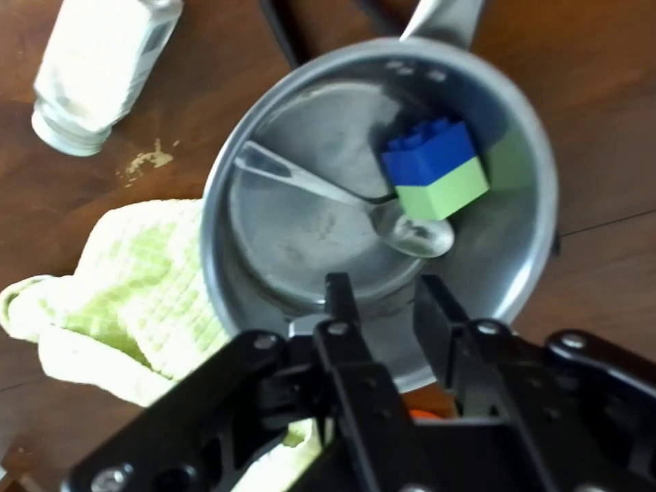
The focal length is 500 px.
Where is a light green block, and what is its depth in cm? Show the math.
Location: (430, 202)
Endpoints: (404, 208), (485, 178)
Apparent size = sqrt((485 - 404)**2 + (208 - 178)**2) = 86 px
True size ~ 4.3 cm
Distance from the camera = focal length * true size / apparent size = 500 * 4.3 / 86 = 25.0 cm
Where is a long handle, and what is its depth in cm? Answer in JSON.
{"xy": [257, 159], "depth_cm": 23.2}
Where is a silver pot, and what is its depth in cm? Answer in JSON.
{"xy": [418, 69], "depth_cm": 19.5}
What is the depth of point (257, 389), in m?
0.110
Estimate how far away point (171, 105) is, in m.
0.308
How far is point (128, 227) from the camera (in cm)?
34.3
